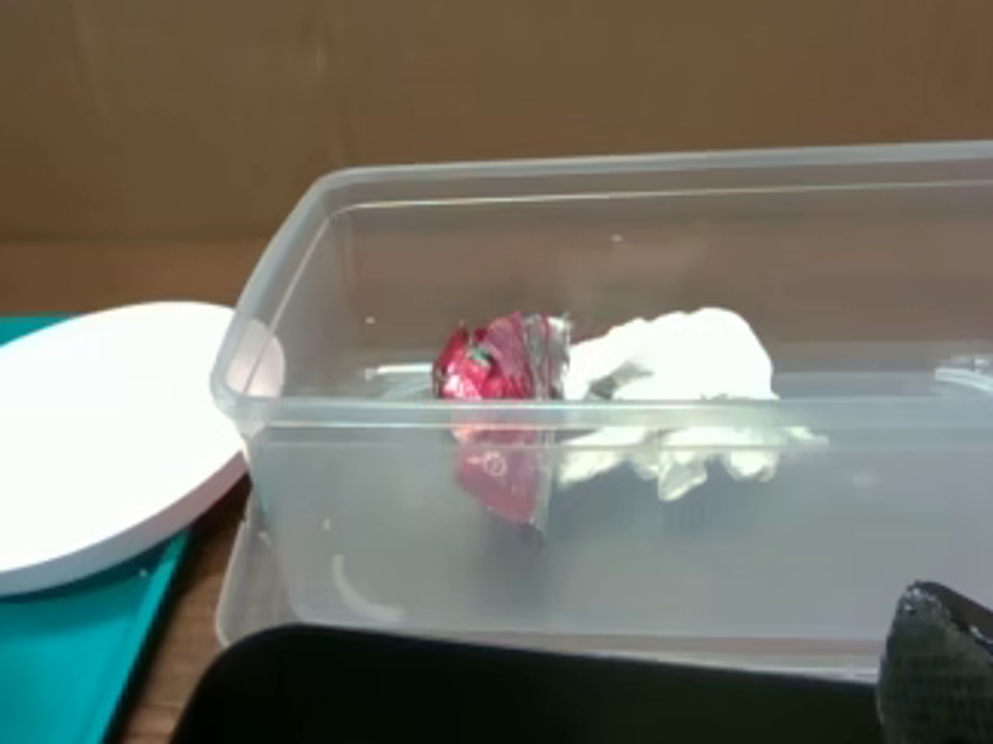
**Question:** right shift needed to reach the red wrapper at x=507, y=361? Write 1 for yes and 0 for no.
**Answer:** 1

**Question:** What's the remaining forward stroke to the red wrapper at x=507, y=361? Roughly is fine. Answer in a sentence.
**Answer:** The axial distance from the jaws to the red wrapper at x=507, y=361 is 28 centimeters.

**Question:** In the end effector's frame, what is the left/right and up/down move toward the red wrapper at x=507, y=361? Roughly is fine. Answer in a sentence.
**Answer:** The alignment correction needed for the red wrapper at x=507, y=361 in the gripper frame is 4 centimeters to the right and 13 centimeters down.

